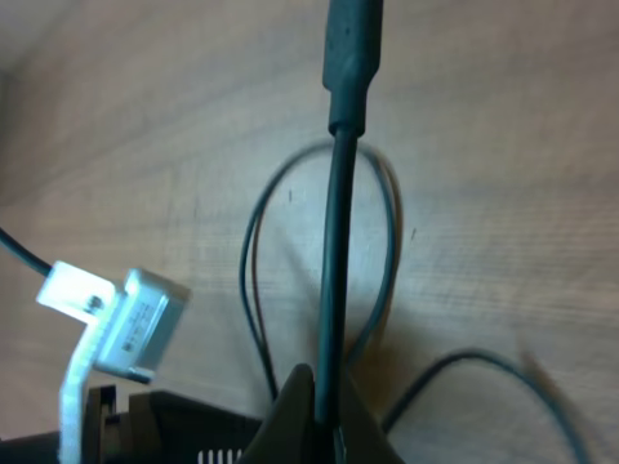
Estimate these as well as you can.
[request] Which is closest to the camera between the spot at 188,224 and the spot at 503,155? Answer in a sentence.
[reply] Of the spot at 188,224 and the spot at 503,155, the one in front from the camera's view is the spot at 503,155.
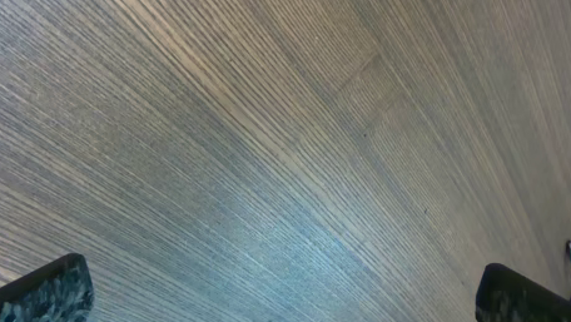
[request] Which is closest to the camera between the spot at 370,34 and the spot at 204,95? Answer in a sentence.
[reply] Of the spot at 370,34 and the spot at 204,95, the one in front from the camera's view is the spot at 204,95.
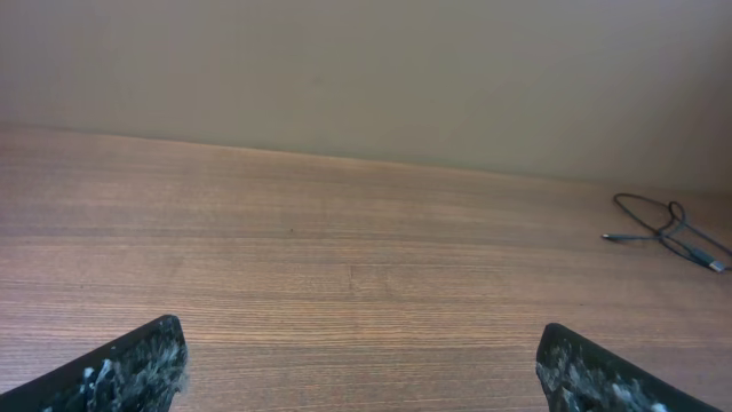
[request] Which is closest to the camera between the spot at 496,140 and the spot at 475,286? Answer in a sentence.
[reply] Of the spot at 496,140 and the spot at 475,286, the one in front from the camera's view is the spot at 475,286.
